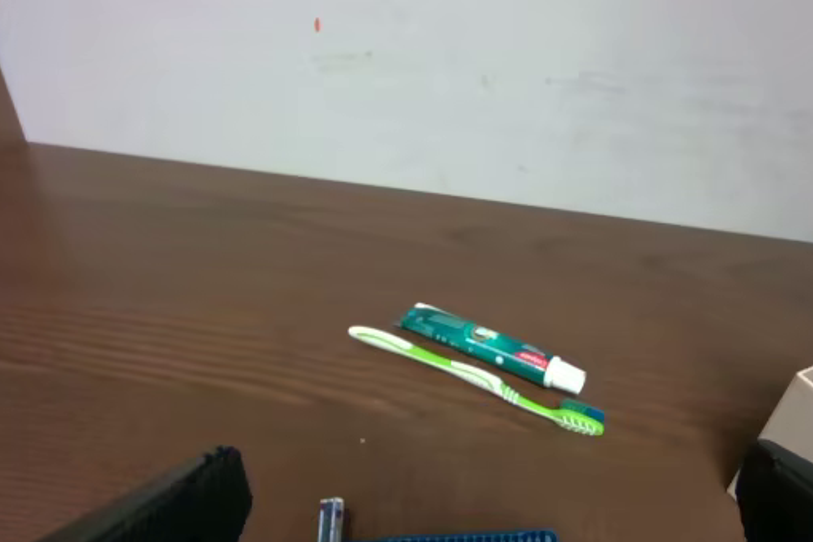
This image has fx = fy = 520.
<question>Under 35 centimetres from my fingertips to the green toothpaste tube @ (514, 356)?</question>
<answer>yes</answer>
<question>Looking at the gripper, is the green-white toothbrush @ (577, 418) off to its left or its right?</question>
<answer>right</answer>
<question>Let me know the depth of the green-white toothbrush @ (577, 418). Report lengths in centimetres.</question>
<answer>about 32.3 centimetres</answer>
